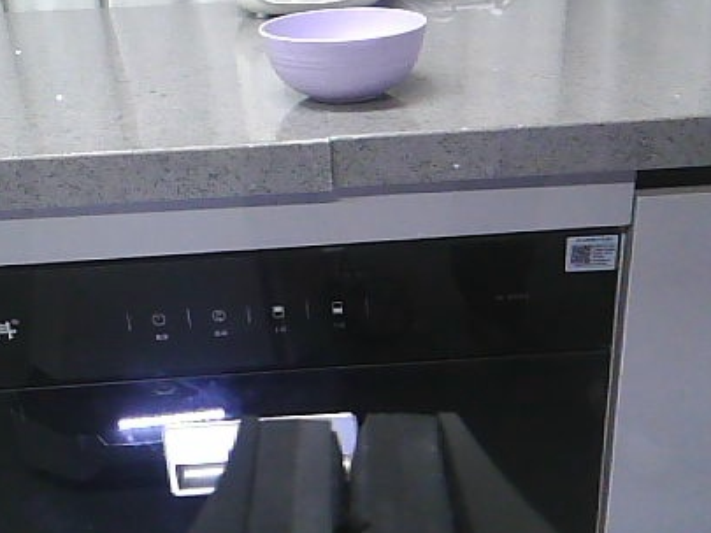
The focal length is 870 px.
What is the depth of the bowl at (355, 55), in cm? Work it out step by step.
Physical span ~ 11.4 cm
Endpoints: (269, 55), (416, 55)
Span in pixels = 416 - 269 = 147 px
Distance from the camera = focal length * physical span / span in pixels = 870 * 11.4 / 147 = 67.5 cm
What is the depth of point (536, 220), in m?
0.661
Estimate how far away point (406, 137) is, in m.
0.616
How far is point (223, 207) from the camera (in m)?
0.646
